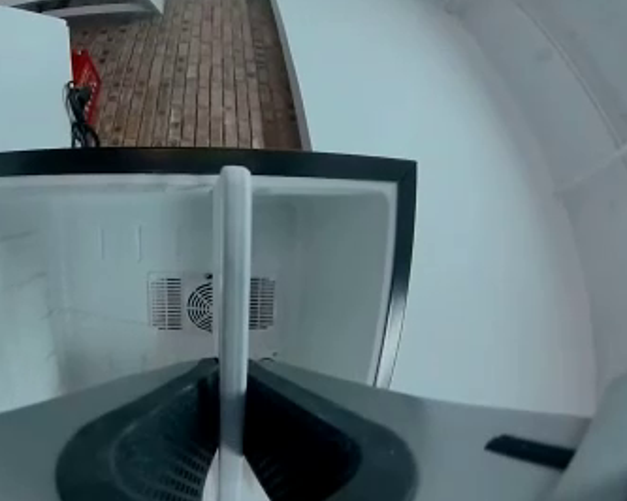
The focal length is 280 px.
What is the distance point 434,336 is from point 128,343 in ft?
3.082

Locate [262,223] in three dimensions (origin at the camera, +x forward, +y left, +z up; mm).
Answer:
(427, 76, 41)

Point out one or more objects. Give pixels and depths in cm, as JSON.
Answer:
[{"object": "shelf", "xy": [230, 296], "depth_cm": 8.8}]

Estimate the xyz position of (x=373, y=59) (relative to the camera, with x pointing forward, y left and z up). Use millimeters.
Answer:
(1343, -364, 975)

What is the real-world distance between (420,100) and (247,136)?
35.63 inches

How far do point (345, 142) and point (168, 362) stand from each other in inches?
38.48

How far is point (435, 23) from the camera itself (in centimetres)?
180.8

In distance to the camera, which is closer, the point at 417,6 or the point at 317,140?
the point at 317,140

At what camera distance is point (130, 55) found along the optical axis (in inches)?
39.35

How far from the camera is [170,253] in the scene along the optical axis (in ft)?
1.270

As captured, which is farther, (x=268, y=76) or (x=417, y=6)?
(x=417, y=6)

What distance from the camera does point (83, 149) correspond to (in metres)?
0.156

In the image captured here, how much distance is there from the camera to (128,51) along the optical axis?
1001mm

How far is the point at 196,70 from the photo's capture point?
1098 millimetres

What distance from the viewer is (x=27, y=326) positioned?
0.238 meters

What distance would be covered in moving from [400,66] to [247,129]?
946 millimetres

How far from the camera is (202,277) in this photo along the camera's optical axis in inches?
16.10

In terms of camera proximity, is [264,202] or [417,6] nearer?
[264,202]
